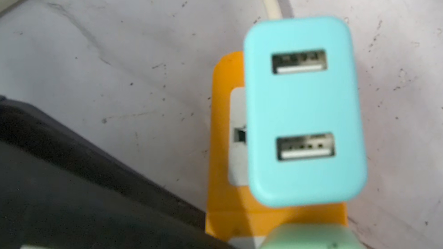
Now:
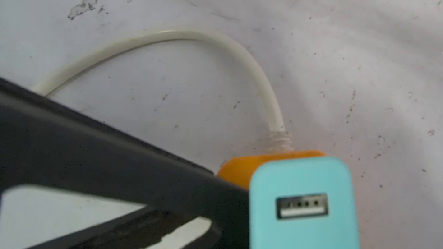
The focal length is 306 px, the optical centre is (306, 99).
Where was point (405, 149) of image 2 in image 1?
[427, 86]
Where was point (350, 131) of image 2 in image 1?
[371, 61]
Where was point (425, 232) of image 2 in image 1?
[436, 167]
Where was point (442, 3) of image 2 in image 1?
out of view
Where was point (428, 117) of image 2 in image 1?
out of view
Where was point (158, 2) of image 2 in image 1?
out of view
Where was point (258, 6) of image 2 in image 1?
out of view
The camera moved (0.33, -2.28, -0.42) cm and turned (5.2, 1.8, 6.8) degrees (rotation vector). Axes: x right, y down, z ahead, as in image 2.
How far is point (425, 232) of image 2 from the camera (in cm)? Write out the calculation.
In image 1: (436, 167)
Lens distortion: small, but non-square pixels can throw off triangulation
Depth by eye ≈ 14.1 cm
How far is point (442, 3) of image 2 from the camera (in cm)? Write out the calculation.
In image 1: out of view, so can't triangulate
Depth by eye ≈ 18.0 cm
